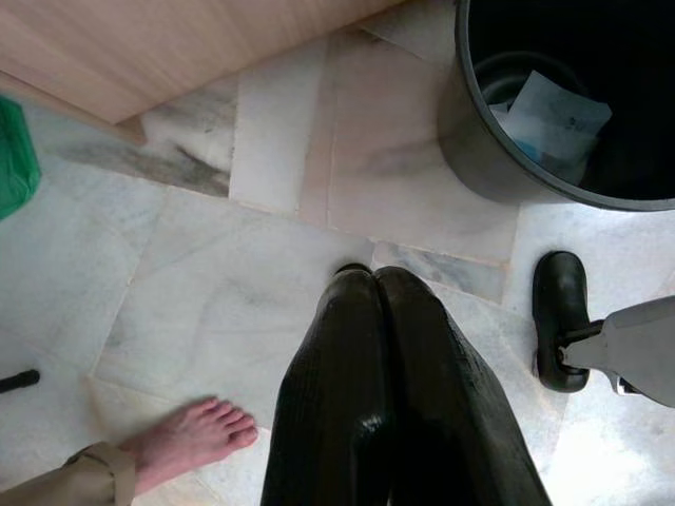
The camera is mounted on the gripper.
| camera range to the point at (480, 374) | 63 millimetres |
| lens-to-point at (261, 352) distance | 638 millimetres |
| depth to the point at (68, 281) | 665 millimetres |
